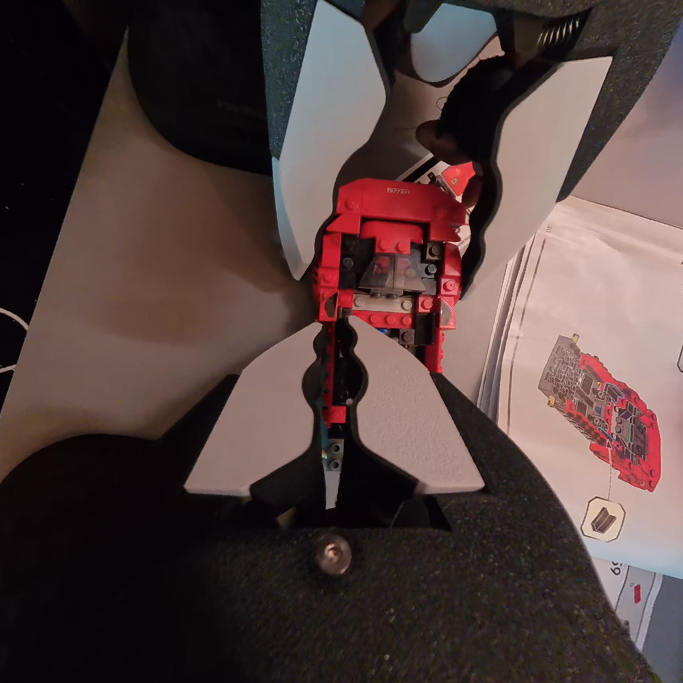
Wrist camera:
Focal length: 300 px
- Work out how far point (199, 173) is from the camera's viewpoint.
A) 34.9 cm
B) 16.1 cm
- B) 16.1 cm
- From the camera, how far is point (361, 293)?
A) 5.2 cm
B) 8.8 cm
C) 3.1 cm
D) 14.8 cm
- D) 14.8 cm
- Would you say point (82, 141) lies more than 40 cm from where the camera is?
A) No
B) Yes
- A) No
- i need the depth for point (403, 150)
A) 17.0 cm
B) 24.9 cm
C) 36.4 cm
D) 53.1 cm
- A) 17.0 cm
- Give me the depth of point (296, 180).
A) 5.0 cm
B) 10.8 cm
- B) 10.8 cm
- In terms of depth, which comes first from the camera: point (623, 106) or point (603, 202)?
A) point (623, 106)
B) point (603, 202)
- A) point (623, 106)
